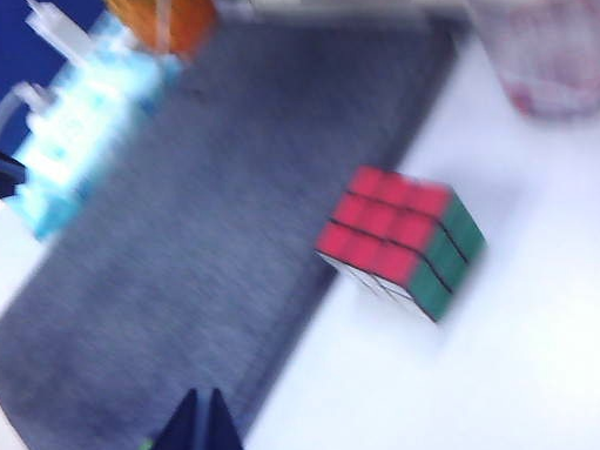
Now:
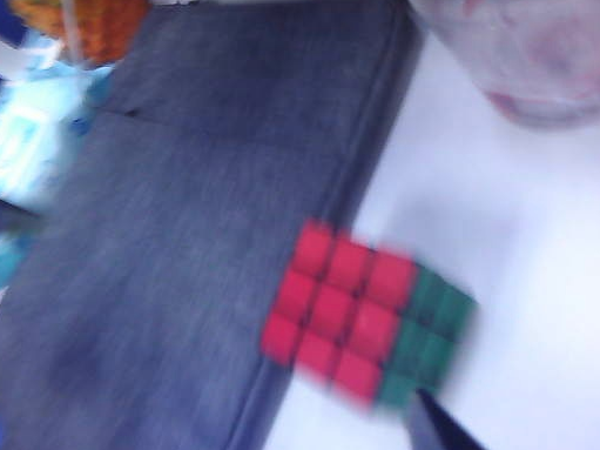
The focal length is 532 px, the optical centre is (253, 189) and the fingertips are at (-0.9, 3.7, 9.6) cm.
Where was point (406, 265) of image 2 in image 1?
[442, 193]
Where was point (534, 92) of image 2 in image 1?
[549, 90]
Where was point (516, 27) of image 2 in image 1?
[541, 43]
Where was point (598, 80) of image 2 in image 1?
[596, 86]
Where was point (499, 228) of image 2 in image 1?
[509, 192]
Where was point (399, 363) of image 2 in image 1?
[430, 259]
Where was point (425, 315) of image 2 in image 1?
[452, 233]
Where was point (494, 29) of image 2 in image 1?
[526, 42]
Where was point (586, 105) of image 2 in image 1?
[585, 105]
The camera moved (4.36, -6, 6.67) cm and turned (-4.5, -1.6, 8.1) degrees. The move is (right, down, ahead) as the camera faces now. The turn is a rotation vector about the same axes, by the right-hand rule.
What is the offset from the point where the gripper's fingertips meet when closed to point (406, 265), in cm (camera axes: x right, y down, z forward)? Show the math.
Match in image 1: (442, 193)
Lens distortion: small
With the camera's turn undone = (442, 193) rotated by (4.5, 1.6, -8.1) degrees = (455, 123)
Shift in y = 123 - 265 = -142 px
Pixels from centre = 123 - 189 = -66 px
Depth = (focal length * move down - pixels from centre * move ahead) / shift = (532 * (-6) - (-66) * 6.67) / (-142) = (-3192 - (-440.22)) / (-142) = -2751.78 / (-142) = 19.4 cm
Right of the camera = (x - centre x) * depth / focal length = (406 - 253) * 19.4 / 532 = 5.6 cm
Down from the camera = (y - centre y) * depth / focal length = (265 - 189) * 19.4 / 532 = 2.8 cm
From the fingertips = (right, down, depth) - fingertips = (5.6, 2.8, 19.4) - (-0.9, 3.7, 9.6) = (6.5, -0.9, 9.8) cm
If I closed now, would that point be between the fingertips? no
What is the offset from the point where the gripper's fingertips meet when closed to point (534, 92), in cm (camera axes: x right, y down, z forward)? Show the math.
Match in image 1: (549, 90)
Lens distortion: small
With the camera's turn undone = (549, 90) rotated by (4.5, 1.6, -8.1) degrees = (555, 0)
Shift in y = 0 - 92 = -92 px
Pixels from centre = 0 - 189 = -189 px
Depth = (focal length * move down - pixels from centre * move ahead) / shift = (532 * (-6) - (-189) * 6.67) / (-92) = (-3192 - (-1260.63)) / (-92) = -1931.37 / (-92) = 21.0 cm
Right of the camera = (x - centre x) * depth / focal length = (534 - 253) * 21.0 / 532 = 11.1 cm
Down from the camera = (y - centre y) * depth / focal length = (92 - 189) * 21.0 / 532 = -3.8 cm
From the fingertips = (right, down, depth) - fingertips = (11.1, -3.8, 21.0) - (-0.9, 3.7, 9.6) = (12.0, -7.5, 11.4) cm
If I closed now, would that point be between the fingertips? no
